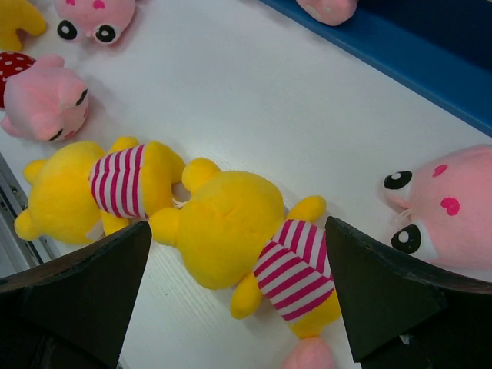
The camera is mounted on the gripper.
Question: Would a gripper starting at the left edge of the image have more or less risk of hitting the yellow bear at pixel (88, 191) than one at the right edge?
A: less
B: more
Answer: B

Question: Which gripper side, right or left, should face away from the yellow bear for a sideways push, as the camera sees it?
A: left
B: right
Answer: B

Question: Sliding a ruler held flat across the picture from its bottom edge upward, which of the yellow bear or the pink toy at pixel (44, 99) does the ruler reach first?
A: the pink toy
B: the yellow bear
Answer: B

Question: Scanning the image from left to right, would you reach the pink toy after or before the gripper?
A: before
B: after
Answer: A

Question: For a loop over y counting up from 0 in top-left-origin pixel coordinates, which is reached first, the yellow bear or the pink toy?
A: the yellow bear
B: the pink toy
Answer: B

